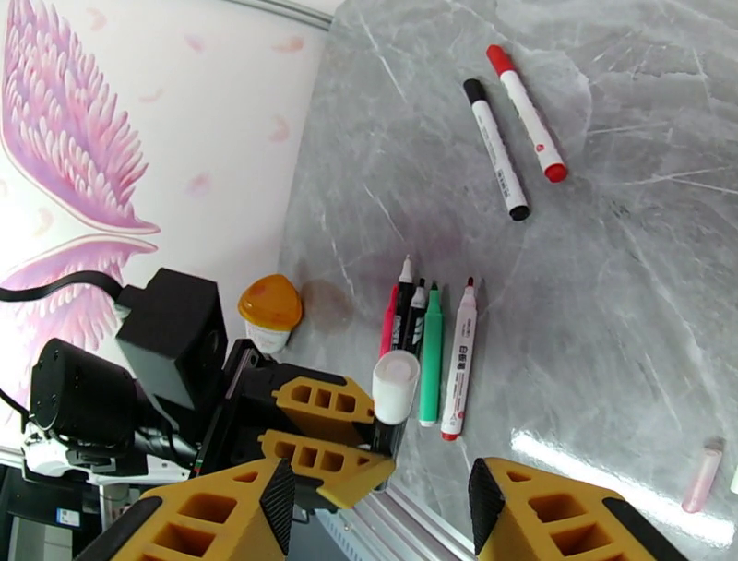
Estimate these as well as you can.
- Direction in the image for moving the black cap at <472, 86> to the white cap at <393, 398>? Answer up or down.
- Down.
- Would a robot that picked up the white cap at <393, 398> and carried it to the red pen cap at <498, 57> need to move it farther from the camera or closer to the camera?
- Farther.
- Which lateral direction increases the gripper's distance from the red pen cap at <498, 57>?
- Left.
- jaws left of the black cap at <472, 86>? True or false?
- True.
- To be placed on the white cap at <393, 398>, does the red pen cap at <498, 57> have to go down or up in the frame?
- Down.
